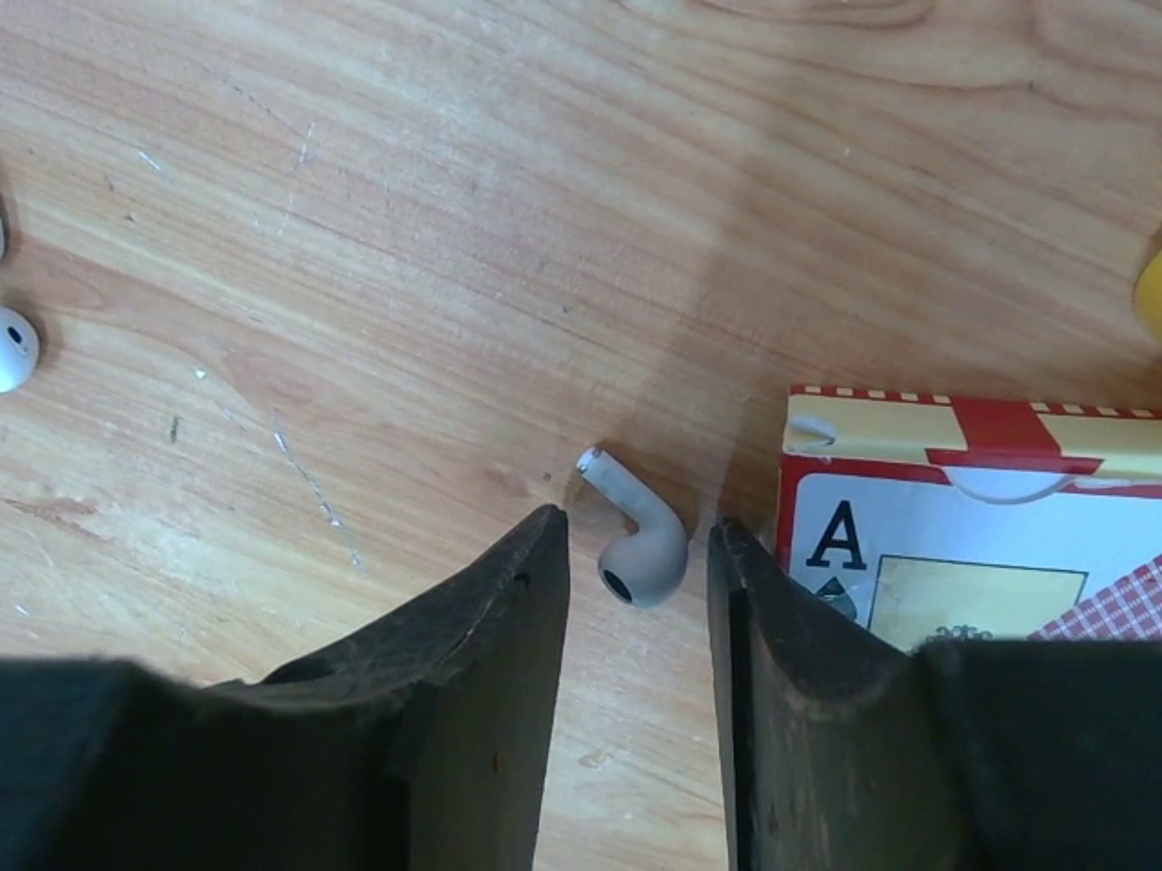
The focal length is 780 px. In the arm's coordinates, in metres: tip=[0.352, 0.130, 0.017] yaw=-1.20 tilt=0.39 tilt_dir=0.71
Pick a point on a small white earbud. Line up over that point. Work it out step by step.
Small white earbud: at (640, 563)
Where the gripper would land: (636, 525)
Offset right in the image: about 0.002 m
Offset up in the image: about -0.007 m
Image right, in the arm's axes = (cos(yaw), sin(yaw)) = (cos(-1.20), sin(-1.20)) = (0.362, -0.932)
Image up, in the arm's axes = (-sin(yaw), cos(yaw)) = (0.932, 0.362)
Move = offset right * image right + offset up * image up = 0.002 * (0.362, -0.932) + (-0.007) * (0.932, 0.362) = (-0.006, -0.004) m
New position = tip + move = (0.352, 0.130) + (-0.006, -0.004) = (0.346, 0.126) m
Length of the move = sqrt((-0.006)^2 + (-0.004)^2) = 0.007 m
Lined up before moving (within 0.02 m)? 0.007 < 0.02, so yes
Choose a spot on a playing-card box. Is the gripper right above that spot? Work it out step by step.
Playing-card box: at (994, 518)
Where the gripper would land: (636, 525)
Offset right in the image: about 0.058 m
Offset up in the image: about 0.019 m
Image right, in the arm's axes = (cos(yaw), sin(yaw)) = (cos(-1.20), sin(-1.20)) = (0.362, -0.932)
Image up, in the arm's axes = (-sin(yaw), cos(yaw)) = (0.932, 0.362)
Move = offset right * image right + offset up * image up = 0.058 * (0.362, -0.932) + 0.019 * (0.932, 0.362) = (0.039, -0.047) m
New position = tip + move = (0.352, 0.130) + (0.039, -0.047) = (0.391, 0.083) m
Length of the move = sqrt(0.039^2 + (-0.047)^2) = 0.061 m
Lined up (within 0.02 m)? 0.061 >= 0.02, so no
